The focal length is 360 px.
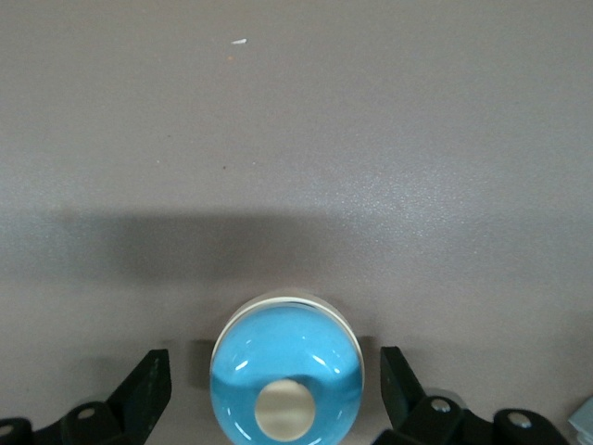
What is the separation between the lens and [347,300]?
156 mm

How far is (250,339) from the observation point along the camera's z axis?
0.128 metres

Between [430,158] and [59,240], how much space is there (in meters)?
0.166

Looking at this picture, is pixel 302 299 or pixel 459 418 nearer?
pixel 459 418

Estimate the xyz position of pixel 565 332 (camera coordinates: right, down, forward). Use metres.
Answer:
(0.117, 0.048, 0.156)

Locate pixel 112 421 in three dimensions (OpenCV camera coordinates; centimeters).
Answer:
(-5.2, 5.6, 10.0)

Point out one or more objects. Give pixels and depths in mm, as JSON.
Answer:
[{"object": "blue bell", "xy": [288, 372], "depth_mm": 120}]

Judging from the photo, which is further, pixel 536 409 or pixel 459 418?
pixel 536 409

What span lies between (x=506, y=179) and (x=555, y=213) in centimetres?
2.6

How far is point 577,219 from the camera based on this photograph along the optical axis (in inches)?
6.14

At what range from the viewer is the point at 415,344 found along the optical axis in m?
0.156

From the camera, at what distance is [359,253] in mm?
156

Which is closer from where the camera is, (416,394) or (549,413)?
(416,394)

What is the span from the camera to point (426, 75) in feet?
0.513

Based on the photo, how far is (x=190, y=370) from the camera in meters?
0.155

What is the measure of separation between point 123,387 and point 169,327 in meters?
0.038

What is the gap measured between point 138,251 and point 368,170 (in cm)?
10.6

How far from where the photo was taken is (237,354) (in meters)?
0.126
